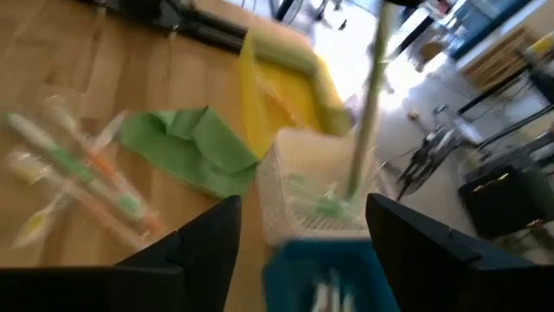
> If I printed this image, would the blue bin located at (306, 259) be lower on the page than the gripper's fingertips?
Yes
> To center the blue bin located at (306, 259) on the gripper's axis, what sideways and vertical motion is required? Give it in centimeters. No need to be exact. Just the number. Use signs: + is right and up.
2, -21
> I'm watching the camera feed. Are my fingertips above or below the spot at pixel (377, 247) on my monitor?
Above
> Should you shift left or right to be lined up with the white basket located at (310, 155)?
right
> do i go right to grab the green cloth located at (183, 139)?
No
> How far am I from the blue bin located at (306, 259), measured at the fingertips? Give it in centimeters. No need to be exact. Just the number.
30
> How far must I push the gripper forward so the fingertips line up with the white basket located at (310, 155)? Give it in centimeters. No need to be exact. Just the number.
32
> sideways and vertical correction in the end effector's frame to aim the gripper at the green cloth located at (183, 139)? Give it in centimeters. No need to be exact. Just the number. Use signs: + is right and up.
-15, -6
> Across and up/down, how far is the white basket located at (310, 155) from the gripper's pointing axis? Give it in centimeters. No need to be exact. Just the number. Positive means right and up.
3, -10
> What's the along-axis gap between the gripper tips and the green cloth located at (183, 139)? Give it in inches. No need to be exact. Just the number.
11
